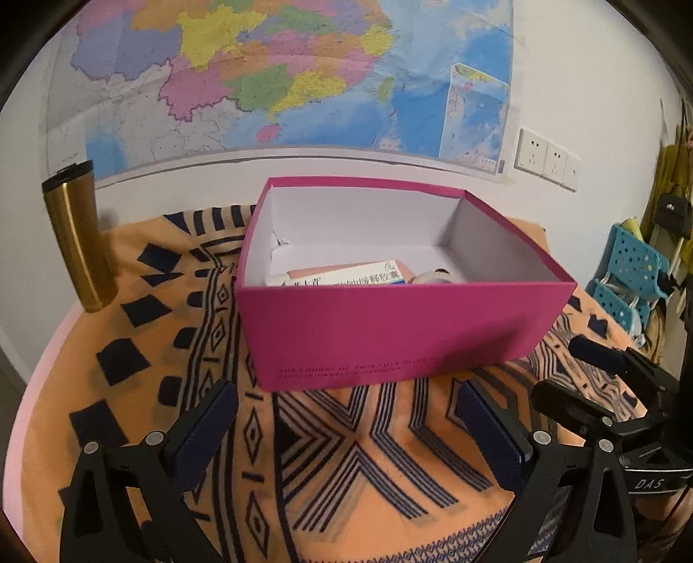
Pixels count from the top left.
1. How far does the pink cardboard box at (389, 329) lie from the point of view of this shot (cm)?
17.3 cm
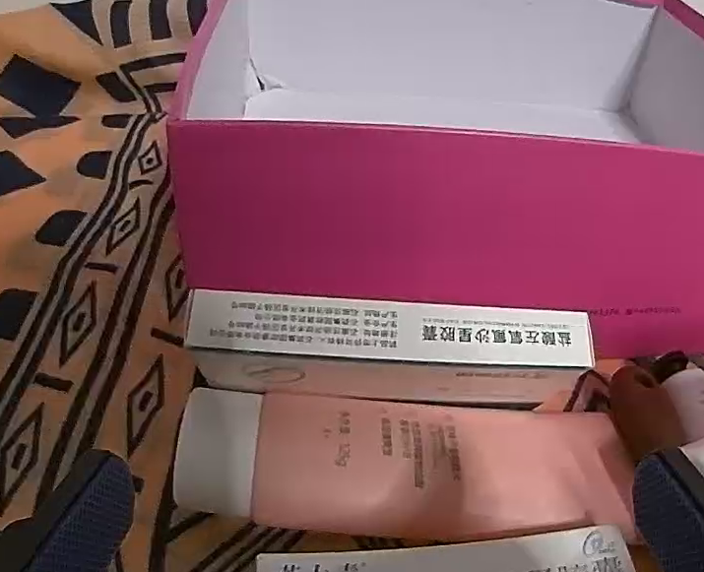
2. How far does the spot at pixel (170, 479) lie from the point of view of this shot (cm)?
20.3 cm
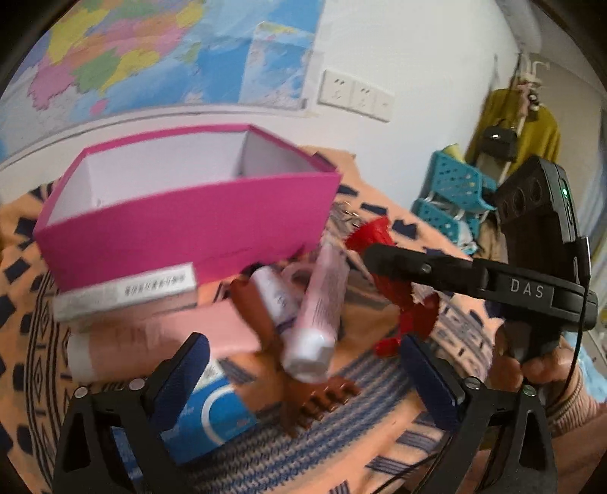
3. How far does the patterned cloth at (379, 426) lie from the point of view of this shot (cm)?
15.7 cm
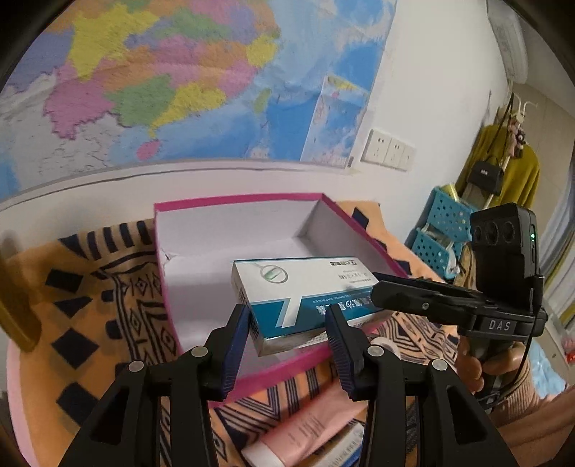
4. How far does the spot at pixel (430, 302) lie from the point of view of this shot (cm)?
12.9 cm
